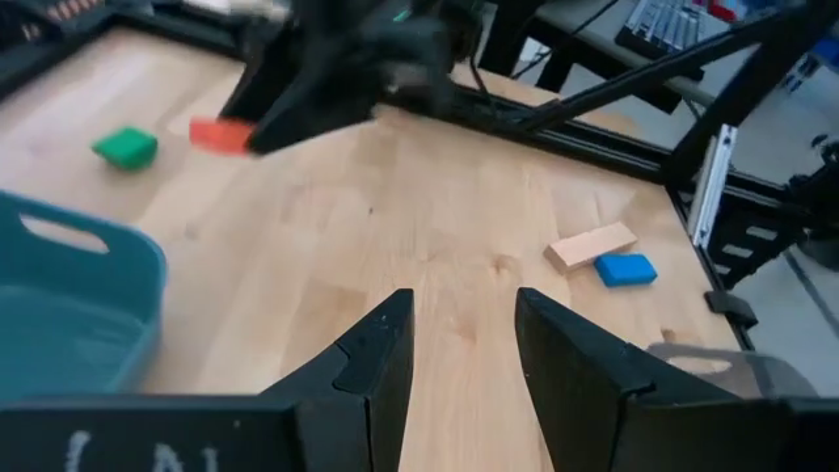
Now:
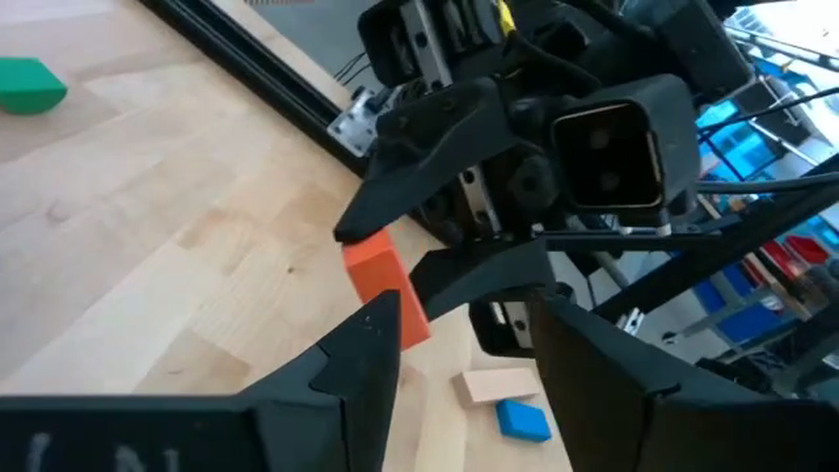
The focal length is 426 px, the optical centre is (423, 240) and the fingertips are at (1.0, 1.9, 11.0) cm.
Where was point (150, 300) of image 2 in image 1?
[276, 269]
